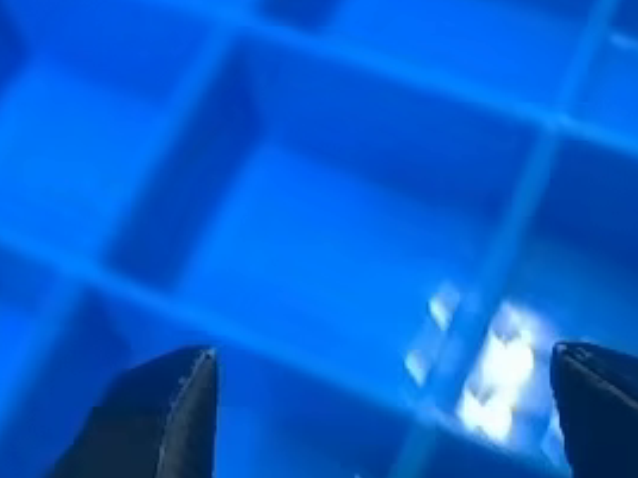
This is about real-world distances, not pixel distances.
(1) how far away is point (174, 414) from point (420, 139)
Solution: 9.0 cm
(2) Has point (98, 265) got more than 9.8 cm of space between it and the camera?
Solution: yes
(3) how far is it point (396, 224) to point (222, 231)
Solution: 3.2 cm
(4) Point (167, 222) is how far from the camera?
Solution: 15.9 cm
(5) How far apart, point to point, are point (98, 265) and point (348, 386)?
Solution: 4.4 cm
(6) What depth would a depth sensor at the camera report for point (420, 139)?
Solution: 16.1 cm
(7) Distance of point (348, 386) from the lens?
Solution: 12.9 cm
